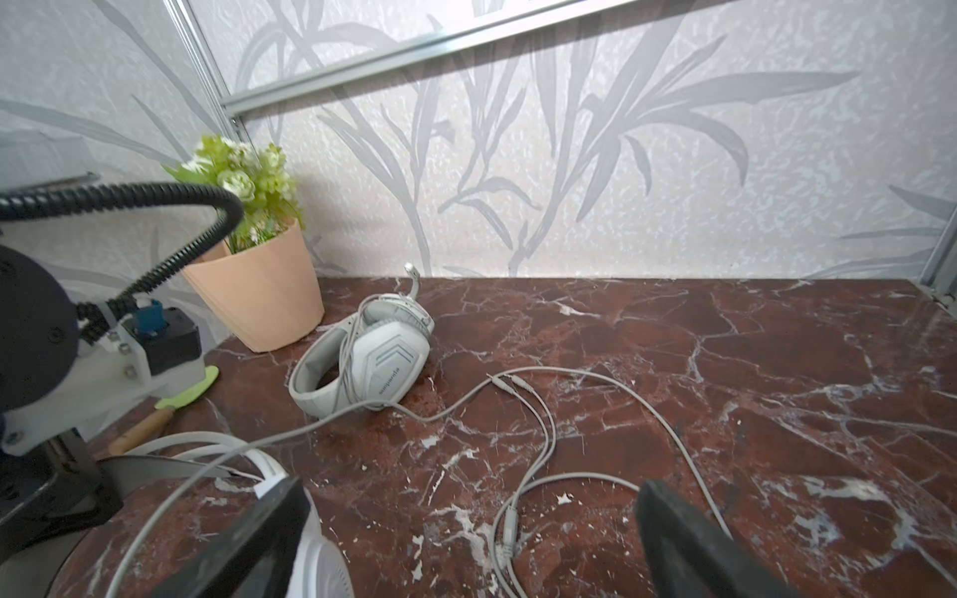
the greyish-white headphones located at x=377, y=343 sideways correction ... 0.10 m left
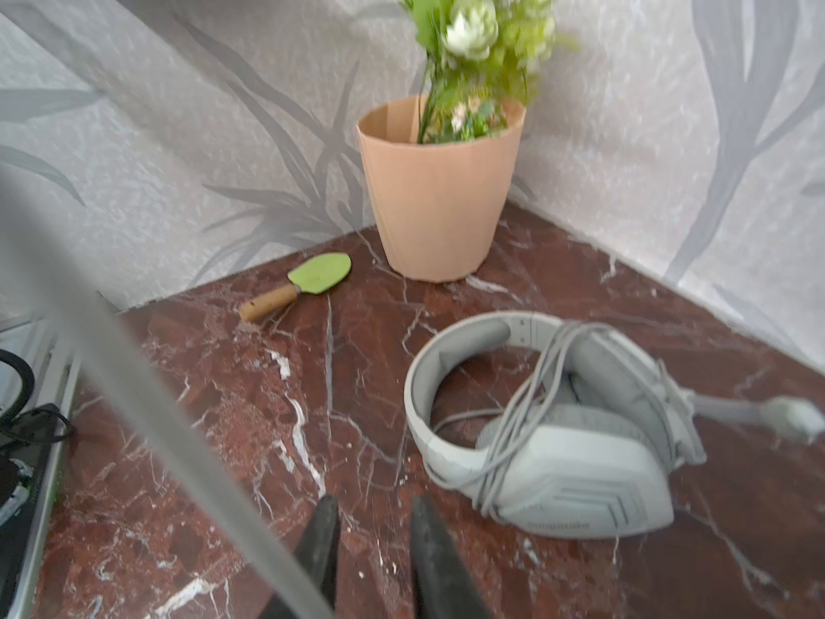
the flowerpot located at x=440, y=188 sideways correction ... 0.08 m right
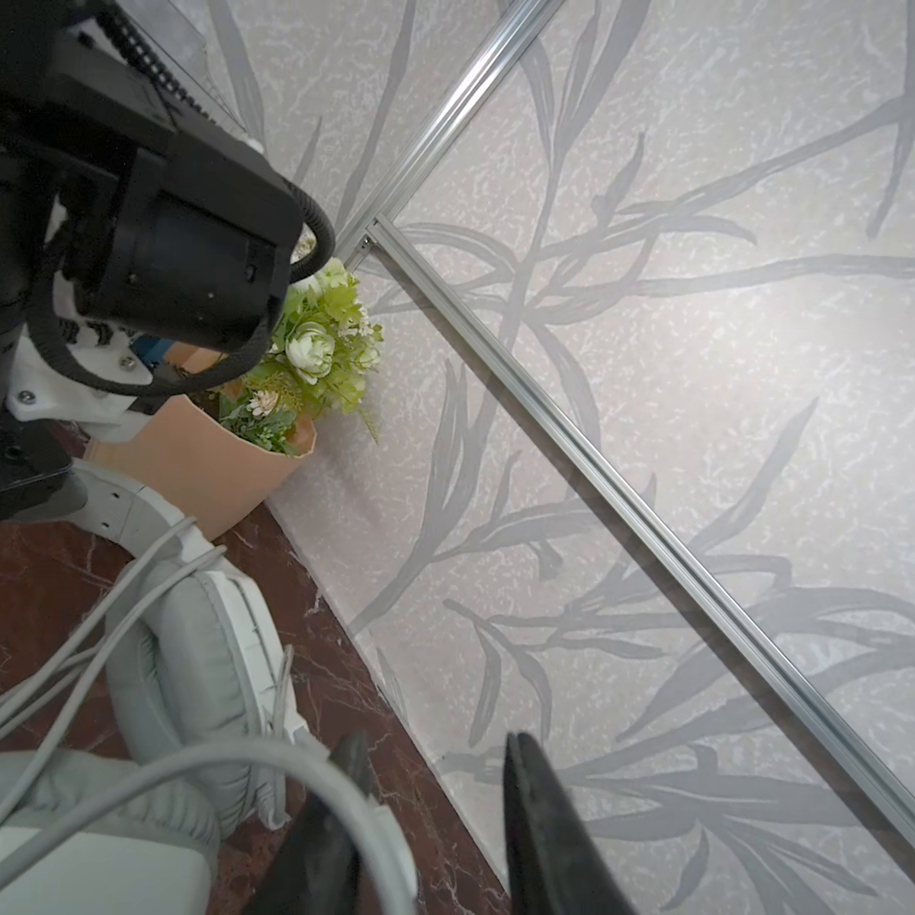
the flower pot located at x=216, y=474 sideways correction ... 0.19 m left
